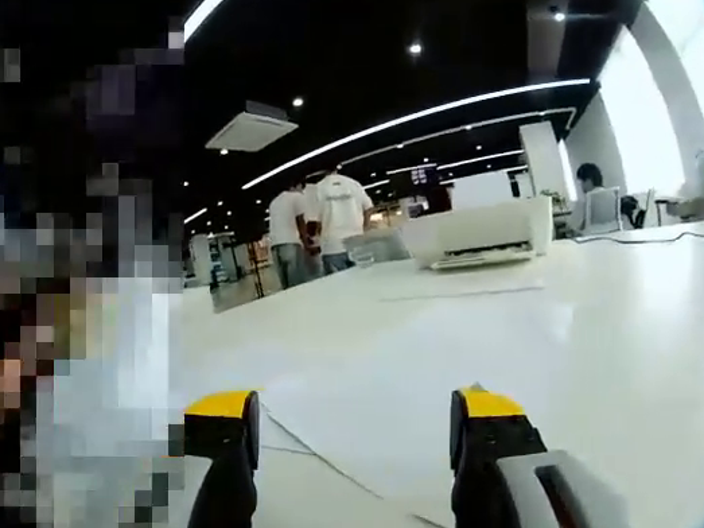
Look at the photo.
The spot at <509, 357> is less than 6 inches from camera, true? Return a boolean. False
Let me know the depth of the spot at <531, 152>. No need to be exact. Roughly 172 inches
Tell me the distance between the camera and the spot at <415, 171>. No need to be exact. Roughly 123 inches
